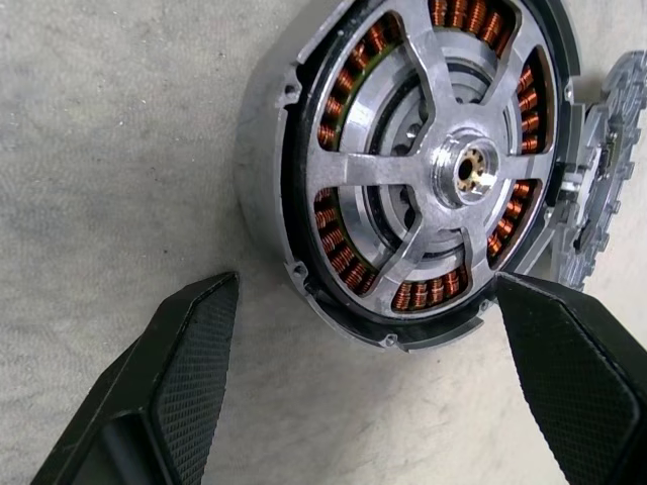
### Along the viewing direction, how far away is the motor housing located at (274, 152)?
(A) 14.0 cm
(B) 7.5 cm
(B) 7.5 cm

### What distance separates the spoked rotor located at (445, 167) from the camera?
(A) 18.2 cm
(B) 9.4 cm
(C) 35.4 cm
(B) 9.4 cm

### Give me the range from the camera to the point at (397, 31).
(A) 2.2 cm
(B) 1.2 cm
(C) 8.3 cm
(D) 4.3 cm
(C) 8.3 cm

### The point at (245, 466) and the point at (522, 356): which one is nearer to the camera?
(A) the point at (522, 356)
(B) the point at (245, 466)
(A) the point at (522, 356)

